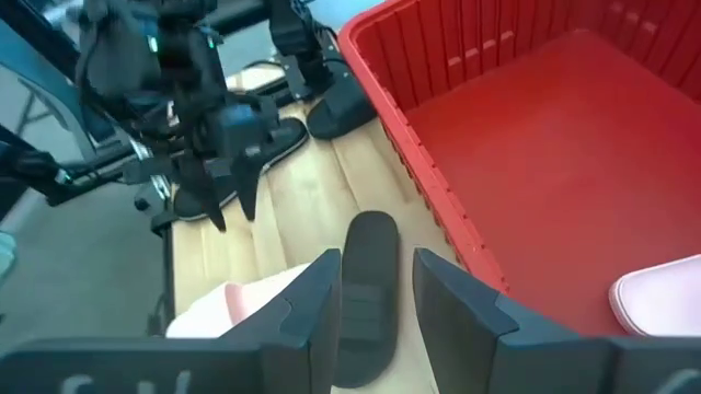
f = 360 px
Input: Suppose the black slide @ (370, 251) got nudged directly toward the pale pink slide @ (655, 293). Would it move to the left or right in the image?
1: left 2: right
Output: 2: right
Input: A mislabeled point sits on the black slide @ (370, 251) although it was supposed to mark the pale pink slide @ (655, 293). Is the mistake an offset to the left or right?
1: right 2: left
Output: 2: left
